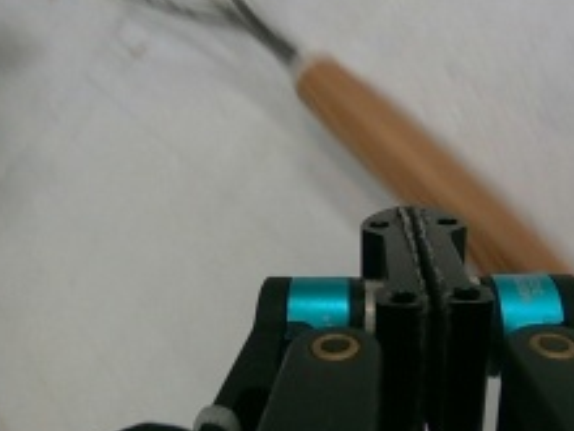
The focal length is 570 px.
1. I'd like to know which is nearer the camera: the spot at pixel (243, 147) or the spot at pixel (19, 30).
the spot at pixel (243, 147)
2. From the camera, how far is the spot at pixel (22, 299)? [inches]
roughly 9.4 in
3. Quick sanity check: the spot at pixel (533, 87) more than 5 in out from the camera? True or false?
true
